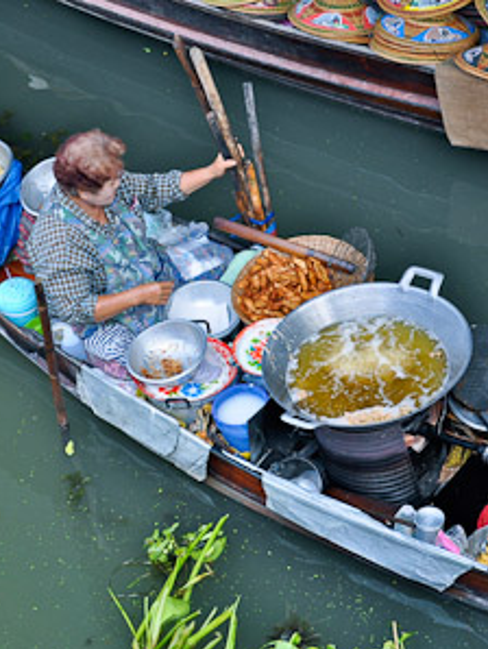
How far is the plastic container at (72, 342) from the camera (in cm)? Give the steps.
Edge pixels: (53, 322), (83, 361)
Real size ≈ 24.3 cm
Size in the image = √((83 - 53)² + (361 - 322)²) = 49 px
Focal length ≈ 980 px
Depth = focal length · real size / size in the image = 980 · 24.3 / 49 = 486.0 cm
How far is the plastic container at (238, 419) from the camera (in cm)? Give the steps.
Edge pixels: (252, 382), (228, 445)
Real size ≈ 29.9 cm
Size in the image = √((252 - 228)² + (445 - 382)²) = 67 px
Depth = focal length · real size / size in the image = 980 · 29.9 / 67 = 437.3 cm
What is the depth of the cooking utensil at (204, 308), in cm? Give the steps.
Edge pixels: (167, 317), (238, 317)
Real size ≈ 35.8 cm
Size in the image = 238 - 167 = 71 px
Depth = focal length · real size / size in the image = 980 · 35.8 / 71 = 494.1 cm
